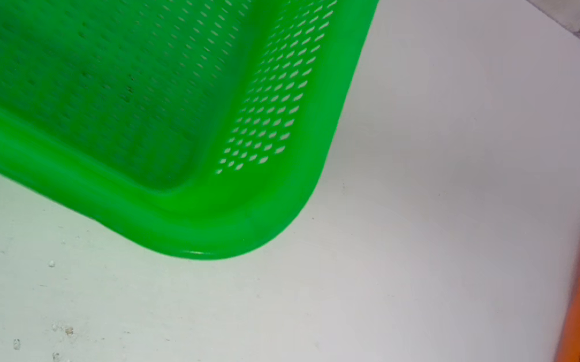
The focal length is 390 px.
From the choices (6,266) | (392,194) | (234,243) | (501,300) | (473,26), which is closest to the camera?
(234,243)

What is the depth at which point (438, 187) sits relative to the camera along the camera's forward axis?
0.38 meters

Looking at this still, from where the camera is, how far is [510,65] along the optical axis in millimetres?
458

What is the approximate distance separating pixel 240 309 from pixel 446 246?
20.6 centimetres

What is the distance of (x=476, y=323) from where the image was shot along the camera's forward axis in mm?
371

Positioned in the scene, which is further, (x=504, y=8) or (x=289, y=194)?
(x=504, y=8)

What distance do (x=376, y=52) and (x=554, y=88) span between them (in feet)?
0.83

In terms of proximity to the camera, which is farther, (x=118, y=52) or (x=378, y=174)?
(x=378, y=174)

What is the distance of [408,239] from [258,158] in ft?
0.61

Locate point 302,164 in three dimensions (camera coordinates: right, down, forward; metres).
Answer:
(0.004, -0.006, 0.189)

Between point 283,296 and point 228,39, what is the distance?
0.579 feet

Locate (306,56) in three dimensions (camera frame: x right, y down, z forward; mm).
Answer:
(7, -63, 226)

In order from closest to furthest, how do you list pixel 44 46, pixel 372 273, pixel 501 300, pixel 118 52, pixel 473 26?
pixel 44 46, pixel 118 52, pixel 372 273, pixel 501 300, pixel 473 26

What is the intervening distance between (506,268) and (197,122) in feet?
1.08

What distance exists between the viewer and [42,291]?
0.20m

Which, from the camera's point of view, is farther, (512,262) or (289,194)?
(512,262)

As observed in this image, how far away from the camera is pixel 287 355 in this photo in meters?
0.27

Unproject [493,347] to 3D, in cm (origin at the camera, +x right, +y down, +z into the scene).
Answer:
(18.7, 14.8, 37.7)

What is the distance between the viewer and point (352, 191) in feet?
1.06

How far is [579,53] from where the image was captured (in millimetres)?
533

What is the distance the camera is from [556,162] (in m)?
0.47

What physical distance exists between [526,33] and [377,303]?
13.50 inches

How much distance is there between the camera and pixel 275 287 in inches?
10.79
